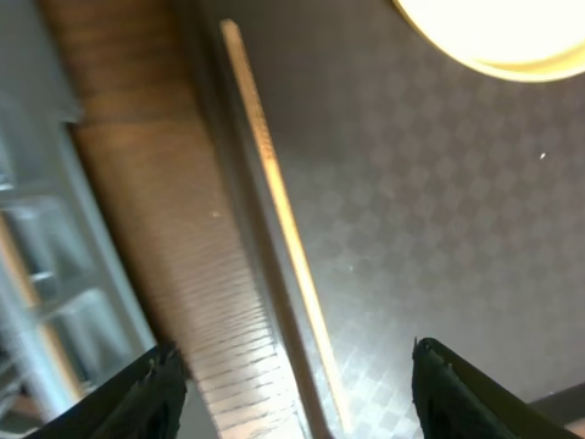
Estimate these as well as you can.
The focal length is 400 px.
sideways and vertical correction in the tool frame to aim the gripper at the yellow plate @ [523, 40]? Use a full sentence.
In the gripper frame, pointing the fingers straight at the yellow plate @ [523, 40] calls for a shift of 13.2 centimetres right and 6.6 centimetres up.
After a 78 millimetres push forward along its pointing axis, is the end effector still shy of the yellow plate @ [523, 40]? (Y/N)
Y
